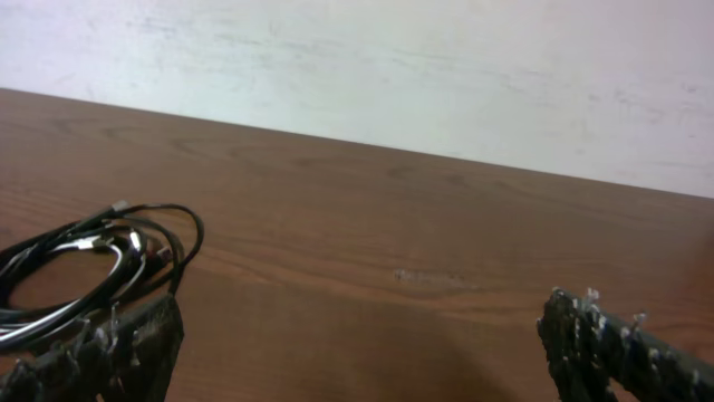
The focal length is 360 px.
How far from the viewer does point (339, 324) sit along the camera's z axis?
0.297 metres

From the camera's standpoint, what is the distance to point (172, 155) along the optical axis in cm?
51.2

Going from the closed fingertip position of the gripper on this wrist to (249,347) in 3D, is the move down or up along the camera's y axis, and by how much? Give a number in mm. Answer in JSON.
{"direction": "down", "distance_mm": 76}

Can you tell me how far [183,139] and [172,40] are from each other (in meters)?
0.164

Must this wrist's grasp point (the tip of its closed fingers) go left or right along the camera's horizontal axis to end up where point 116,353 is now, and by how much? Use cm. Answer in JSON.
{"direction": "left", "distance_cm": 4.6}

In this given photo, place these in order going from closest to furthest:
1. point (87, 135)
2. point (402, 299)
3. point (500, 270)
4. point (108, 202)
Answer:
point (402, 299) → point (500, 270) → point (108, 202) → point (87, 135)

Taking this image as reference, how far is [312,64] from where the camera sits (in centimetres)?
56.7

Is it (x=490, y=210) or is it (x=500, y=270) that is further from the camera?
(x=490, y=210)

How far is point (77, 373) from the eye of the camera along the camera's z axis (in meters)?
0.062

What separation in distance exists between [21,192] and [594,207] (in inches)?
28.57

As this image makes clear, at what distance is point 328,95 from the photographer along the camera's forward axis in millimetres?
589

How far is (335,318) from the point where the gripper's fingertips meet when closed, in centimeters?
21.7

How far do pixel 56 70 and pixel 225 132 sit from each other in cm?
33.4

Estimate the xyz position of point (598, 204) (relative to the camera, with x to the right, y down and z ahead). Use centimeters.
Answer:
(35.6, 0.8, 52.1)

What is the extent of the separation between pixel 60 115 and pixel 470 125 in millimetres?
671

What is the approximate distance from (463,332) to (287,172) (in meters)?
0.312

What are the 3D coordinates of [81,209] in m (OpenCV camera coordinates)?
(-0.295, 0.011, 0.389)

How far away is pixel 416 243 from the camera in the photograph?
399mm

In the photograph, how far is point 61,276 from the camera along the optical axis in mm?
308

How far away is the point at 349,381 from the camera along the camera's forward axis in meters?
0.256

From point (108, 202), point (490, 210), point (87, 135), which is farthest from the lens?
point (87, 135)

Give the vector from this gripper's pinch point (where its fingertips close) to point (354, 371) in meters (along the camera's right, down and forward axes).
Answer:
(0.001, 0.090, 0.168)

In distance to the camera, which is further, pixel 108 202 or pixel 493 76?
pixel 493 76

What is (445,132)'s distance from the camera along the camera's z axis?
1.949 ft

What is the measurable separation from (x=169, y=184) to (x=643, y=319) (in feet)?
1.718

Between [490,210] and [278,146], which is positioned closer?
[490,210]

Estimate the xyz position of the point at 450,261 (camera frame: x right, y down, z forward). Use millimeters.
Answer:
(101, 65, 379)
